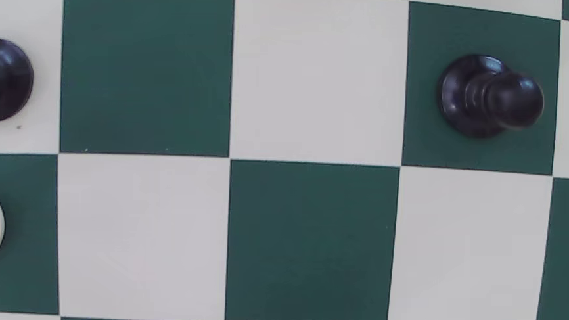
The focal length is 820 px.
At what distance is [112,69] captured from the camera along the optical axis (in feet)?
0.572

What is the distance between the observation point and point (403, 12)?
177 mm

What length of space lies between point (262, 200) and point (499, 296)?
0.202 feet

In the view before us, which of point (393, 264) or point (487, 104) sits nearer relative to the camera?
point (487, 104)

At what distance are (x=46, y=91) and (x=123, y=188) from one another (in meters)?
0.028

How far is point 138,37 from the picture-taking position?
0.174 meters

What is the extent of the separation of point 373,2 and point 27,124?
0.082 m

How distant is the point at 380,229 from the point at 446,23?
5.0 centimetres

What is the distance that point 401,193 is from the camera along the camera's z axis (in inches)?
7.18

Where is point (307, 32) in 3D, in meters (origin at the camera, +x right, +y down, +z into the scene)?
(0.005, -0.028, 0.176)

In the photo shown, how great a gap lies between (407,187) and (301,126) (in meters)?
0.028

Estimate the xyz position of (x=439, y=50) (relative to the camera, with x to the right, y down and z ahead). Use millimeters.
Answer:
(35, -25, 179)

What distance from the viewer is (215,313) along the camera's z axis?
0.183 meters

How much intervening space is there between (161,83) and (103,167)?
23 millimetres

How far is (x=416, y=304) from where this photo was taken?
0.186 m

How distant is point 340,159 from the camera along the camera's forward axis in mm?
180

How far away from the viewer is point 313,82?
17.8 cm

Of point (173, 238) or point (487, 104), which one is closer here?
point (487, 104)

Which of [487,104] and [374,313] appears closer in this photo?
[487,104]

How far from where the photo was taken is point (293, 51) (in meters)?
0.177

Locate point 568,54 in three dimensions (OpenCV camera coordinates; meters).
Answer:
(0.068, -0.027, 0.181)
